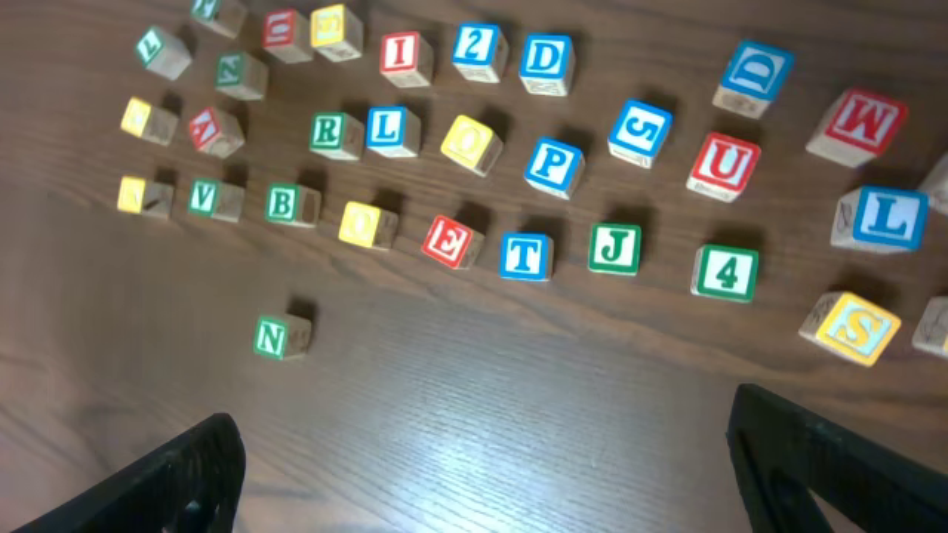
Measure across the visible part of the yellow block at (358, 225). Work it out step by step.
Real size ~ 3.0 cm
Edges: (354, 243), (364, 204)
Apparent size = sqrt((364 - 354)**2 + (243 - 204)**2) = 40 px
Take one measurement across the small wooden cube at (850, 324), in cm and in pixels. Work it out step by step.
Real size ~ 3.3 cm
Edges: (836, 354), (864, 299)
Apparent size = sqrt((864 - 836)**2 + (354 - 299)**2) = 62 px
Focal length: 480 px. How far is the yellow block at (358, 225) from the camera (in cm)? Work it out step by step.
Depth = focal length * real size / apparent size = 480 * 3.0 / 40 = 36.0 cm
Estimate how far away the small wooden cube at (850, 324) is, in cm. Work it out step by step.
Depth = focal length * real size / apparent size = 480 * 3.3 / 62 = 25.5 cm
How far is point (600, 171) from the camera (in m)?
0.33
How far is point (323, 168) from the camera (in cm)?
40.7
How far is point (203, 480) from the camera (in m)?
0.08
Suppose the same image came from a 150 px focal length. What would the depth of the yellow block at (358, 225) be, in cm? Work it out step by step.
Depth = focal length * real size / apparent size = 150 * 3.0 / 40 = 11.2 cm
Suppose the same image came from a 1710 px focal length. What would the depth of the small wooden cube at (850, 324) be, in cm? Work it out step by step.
Depth = focal length * real size / apparent size = 1710 * 3.3 / 62 = 91.0 cm
